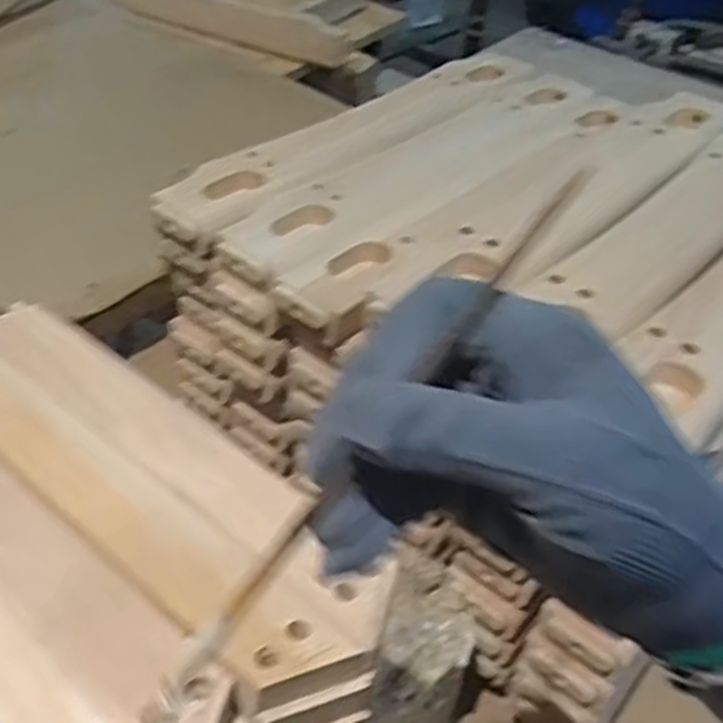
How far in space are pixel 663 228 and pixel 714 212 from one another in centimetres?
4.0

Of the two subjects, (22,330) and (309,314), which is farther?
(309,314)

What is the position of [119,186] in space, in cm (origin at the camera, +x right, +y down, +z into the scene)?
(-30.4, -21.9, 106.1)

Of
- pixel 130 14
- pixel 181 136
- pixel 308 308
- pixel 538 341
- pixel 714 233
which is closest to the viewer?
pixel 538 341

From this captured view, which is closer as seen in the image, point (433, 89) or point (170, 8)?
point (433, 89)

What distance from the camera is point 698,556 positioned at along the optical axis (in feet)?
0.733

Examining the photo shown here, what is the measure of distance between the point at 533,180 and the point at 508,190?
24 mm

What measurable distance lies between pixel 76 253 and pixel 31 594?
657 mm

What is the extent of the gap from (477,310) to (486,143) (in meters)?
0.621

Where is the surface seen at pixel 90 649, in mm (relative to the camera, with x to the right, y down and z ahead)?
(-109, 116, 339)

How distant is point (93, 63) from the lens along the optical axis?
54.96 inches

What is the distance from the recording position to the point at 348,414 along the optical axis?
21.2 centimetres

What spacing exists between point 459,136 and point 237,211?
26.3 cm

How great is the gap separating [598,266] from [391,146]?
219 mm

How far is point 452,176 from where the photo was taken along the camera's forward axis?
0.775 metres

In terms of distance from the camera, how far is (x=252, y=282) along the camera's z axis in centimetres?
63.2

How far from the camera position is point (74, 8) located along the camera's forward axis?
1554 millimetres

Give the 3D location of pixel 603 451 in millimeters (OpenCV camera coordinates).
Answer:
(61, 23, 217)

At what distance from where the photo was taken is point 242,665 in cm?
33.9

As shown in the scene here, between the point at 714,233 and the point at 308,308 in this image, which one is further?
the point at 714,233

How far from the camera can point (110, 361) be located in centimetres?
47.1

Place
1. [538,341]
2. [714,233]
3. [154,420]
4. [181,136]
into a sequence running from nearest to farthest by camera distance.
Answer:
1. [538,341]
2. [154,420]
3. [714,233]
4. [181,136]

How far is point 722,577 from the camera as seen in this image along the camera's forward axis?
228 millimetres
